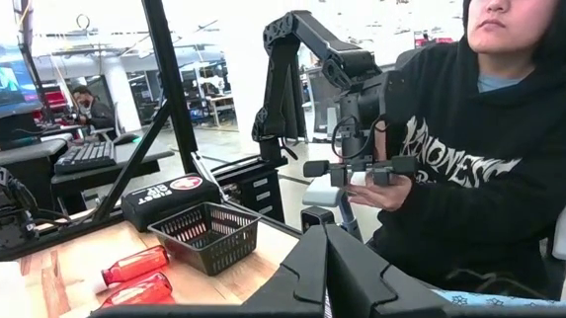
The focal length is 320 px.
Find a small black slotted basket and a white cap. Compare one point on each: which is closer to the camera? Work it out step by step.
Small black slotted basket: pixel (206, 235), depth ≈ 57.7 cm
White cap: pixel (94, 279), depth ≈ 48.0 cm
Compare the depths: 48.0 < 57.7
Closer: white cap
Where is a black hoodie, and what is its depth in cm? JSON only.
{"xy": [503, 143], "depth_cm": 49.1}
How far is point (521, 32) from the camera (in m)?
0.445
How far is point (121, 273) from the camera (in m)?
0.454
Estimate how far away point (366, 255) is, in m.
0.081
